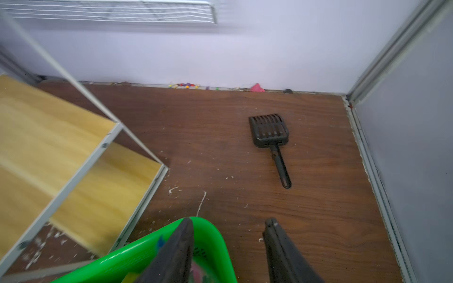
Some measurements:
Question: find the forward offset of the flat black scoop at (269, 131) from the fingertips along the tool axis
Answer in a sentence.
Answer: The axial distance from the jaws to the flat black scoop at (269, 131) is 34cm.

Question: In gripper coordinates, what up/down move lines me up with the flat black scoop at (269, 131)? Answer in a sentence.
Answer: For the arm to point straight at the flat black scoop at (269, 131), its up/down shift in the end effector's frame is 9cm down.

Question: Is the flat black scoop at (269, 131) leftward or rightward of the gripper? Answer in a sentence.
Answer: The flat black scoop at (269, 131) lies to the gripper's right.

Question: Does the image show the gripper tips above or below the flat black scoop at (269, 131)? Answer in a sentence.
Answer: In the image, the gripper tips are below the flat black scoop at (269, 131).

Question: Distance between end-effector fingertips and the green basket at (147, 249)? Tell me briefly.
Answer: Distance from the fingertips to the green basket at (147, 249): 27cm.

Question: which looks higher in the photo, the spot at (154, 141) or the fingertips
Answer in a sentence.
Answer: In the photo, the spot at (154, 141) appears higher than the fingertips.

